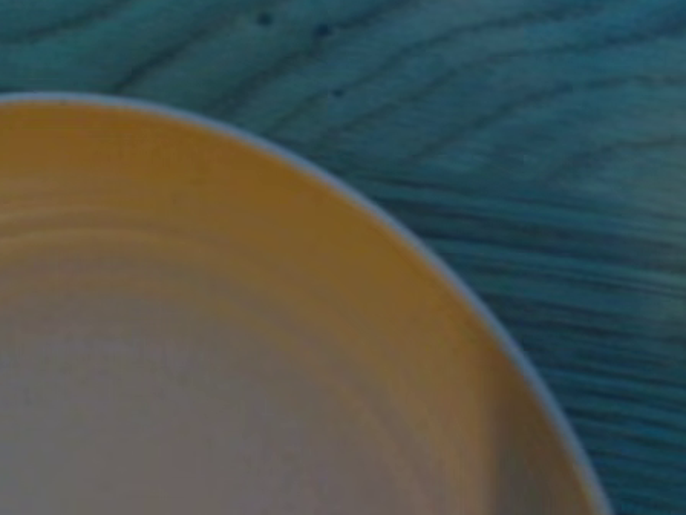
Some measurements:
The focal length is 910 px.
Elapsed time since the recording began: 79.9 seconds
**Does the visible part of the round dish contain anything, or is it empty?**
The visible part of the dish is empty.

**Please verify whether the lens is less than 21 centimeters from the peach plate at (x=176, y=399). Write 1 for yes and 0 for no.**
1

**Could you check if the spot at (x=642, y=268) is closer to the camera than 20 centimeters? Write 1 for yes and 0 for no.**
1

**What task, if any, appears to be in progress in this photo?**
No task is evident

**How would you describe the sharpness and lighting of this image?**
Blurry and dimly lit

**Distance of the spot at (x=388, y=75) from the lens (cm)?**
about 14.8 centimeters

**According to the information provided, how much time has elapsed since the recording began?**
The elapsed time since the recording began is 79.9 seconds.

